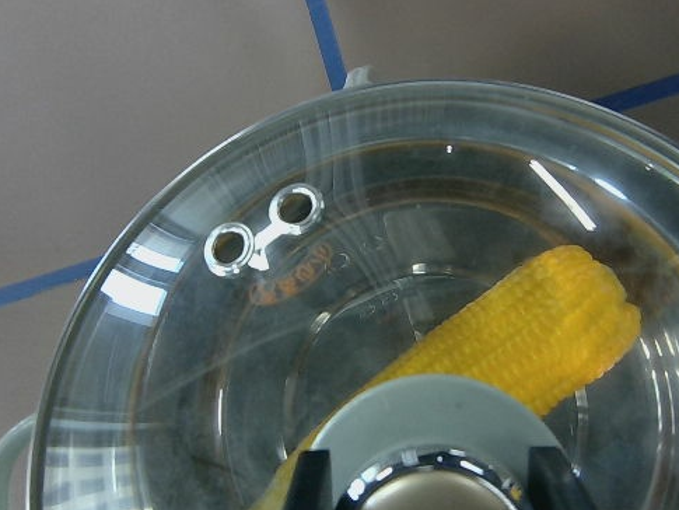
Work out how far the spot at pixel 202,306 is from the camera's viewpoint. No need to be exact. 24 cm.
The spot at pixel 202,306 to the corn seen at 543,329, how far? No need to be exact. 12 cm.
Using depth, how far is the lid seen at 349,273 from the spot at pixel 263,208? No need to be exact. 7 cm.
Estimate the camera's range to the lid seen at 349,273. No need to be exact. 28 cm.
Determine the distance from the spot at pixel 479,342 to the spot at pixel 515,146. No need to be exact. 7 cm.
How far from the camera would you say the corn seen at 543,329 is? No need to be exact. 23 cm.
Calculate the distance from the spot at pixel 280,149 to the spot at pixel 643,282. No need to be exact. 13 cm.
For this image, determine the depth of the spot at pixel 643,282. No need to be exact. 22 cm.
